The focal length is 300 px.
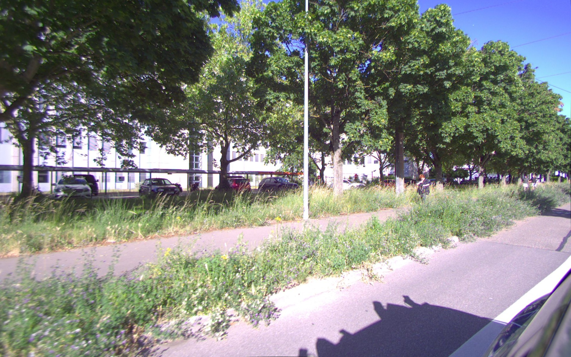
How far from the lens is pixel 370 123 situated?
11501 millimetres

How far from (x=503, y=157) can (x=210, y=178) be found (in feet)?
146

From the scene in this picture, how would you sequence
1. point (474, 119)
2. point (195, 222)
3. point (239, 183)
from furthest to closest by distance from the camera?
point (239, 183), point (474, 119), point (195, 222)

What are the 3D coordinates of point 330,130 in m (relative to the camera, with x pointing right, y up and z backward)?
(2.16, 1.89, -13.00)

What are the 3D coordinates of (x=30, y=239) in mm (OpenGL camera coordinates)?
(-4732, -1157, -5555)

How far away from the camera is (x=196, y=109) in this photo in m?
17.6

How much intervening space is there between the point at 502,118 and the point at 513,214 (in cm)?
922

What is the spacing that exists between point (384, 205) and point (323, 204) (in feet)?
13.8

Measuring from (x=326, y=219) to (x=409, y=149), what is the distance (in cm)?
1476

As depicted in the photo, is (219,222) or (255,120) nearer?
(219,222)

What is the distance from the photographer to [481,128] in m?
16.7

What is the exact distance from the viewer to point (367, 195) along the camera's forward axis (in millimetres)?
12648

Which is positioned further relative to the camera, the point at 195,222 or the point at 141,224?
the point at 195,222

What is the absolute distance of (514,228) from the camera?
8.61 metres

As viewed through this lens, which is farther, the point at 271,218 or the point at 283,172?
the point at 283,172

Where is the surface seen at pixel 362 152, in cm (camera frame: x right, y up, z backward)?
(1013, 269, -3711)

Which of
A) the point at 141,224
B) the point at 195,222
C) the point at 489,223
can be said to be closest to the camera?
the point at 141,224

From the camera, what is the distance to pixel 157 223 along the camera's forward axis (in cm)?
749

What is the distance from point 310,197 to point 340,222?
3450 millimetres

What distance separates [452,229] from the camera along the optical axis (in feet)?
24.2

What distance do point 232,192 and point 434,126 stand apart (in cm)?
1367

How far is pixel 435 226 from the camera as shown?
7.52 m

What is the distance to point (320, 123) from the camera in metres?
15.6
